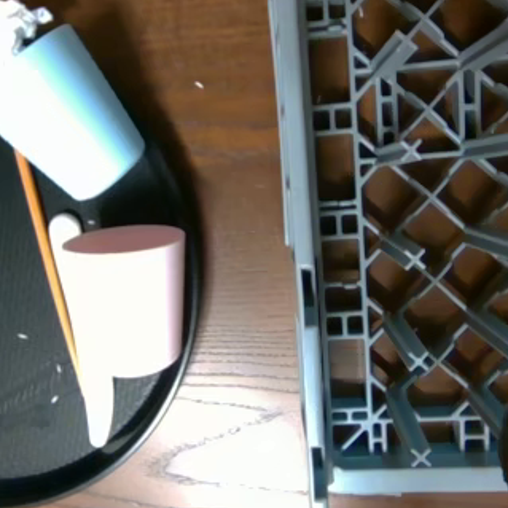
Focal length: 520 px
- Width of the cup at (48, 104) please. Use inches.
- 3.4 in
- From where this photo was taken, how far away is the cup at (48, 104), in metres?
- 0.287 m
